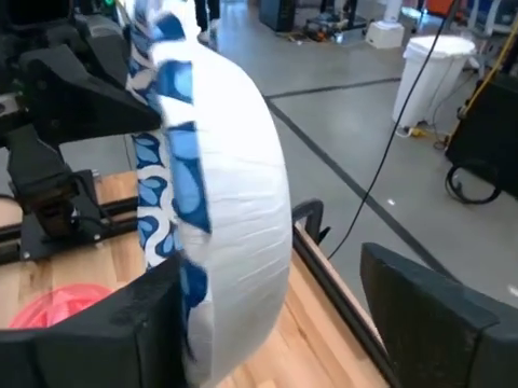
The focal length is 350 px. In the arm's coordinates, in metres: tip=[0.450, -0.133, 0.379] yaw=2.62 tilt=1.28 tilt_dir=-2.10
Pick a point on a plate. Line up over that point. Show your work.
Plate: at (223, 184)
Going straight down, the gripper lands: below the image
Gap right in the image: about -0.018 m
Gap up in the image: about -0.015 m, after correcting for the viewing angle (in raw pixels, the point is above the landing spot)
Image right, in the arm's axes = (cos(yaw), sin(yaw)) = (cos(2.62), sin(2.62)) = (-0.867, 0.498)
Image up, in the arm's axes = (-sin(yaw), cos(yaw)) = (-0.498, -0.867)
Move = gap right * image right + gap up * image up = -0.018 * (-0.867, 0.498) + (-0.015) * (-0.498, -0.867) = (0.023, 0.004) m
New position = tip + move = (0.450, -0.133) + (0.023, 0.004) = (0.473, -0.129) m
Distance to move = sqrt(0.023^2 + 0.004^2) = 0.023 m
Lined up before the move (within 0.02 m)? 0.023 >= 0.02, so no
